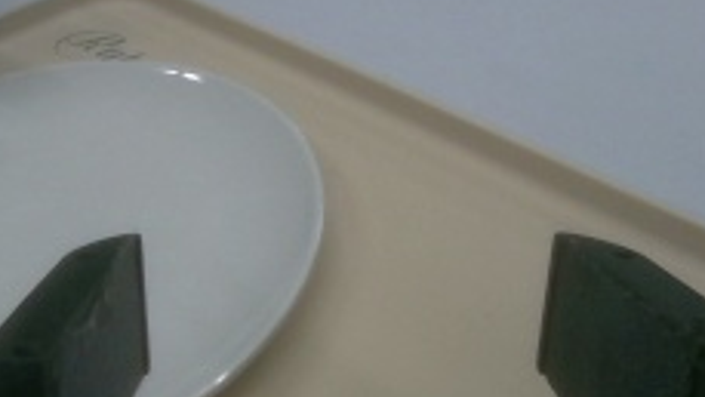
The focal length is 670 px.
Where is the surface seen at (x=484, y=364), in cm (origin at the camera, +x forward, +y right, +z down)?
(20.6, 4.0, 5.1)

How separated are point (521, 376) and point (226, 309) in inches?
3.74

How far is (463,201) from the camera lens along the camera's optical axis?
257mm

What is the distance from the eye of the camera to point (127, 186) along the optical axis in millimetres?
263

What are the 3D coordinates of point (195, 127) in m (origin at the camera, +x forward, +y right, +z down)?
(0.288, -0.069, -0.031)

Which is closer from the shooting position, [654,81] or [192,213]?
[192,213]

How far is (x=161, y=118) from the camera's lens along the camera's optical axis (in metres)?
0.293

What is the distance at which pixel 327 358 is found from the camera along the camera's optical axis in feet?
0.676

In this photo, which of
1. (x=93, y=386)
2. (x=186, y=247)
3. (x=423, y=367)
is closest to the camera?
(x=93, y=386)

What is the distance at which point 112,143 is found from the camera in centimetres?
28.2

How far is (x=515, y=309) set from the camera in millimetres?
221

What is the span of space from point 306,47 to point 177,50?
0.068 meters

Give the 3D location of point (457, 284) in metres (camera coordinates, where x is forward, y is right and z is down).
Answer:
(0.228, 0.034, 0.029)

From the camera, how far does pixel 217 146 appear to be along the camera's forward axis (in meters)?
0.279

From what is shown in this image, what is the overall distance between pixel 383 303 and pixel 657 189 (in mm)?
118

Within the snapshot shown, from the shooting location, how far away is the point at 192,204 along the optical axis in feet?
0.837

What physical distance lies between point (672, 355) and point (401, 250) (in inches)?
6.33

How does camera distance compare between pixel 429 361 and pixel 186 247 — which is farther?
pixel 186 247

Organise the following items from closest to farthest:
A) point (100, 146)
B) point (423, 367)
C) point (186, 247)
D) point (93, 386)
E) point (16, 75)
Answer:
point (93, 386), point (423, 367), point (186, 247), point (100, 146), point (16, 75)

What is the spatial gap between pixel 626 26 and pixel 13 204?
0.983 ft

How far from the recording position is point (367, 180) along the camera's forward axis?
0.265m

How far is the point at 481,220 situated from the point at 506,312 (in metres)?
0.041
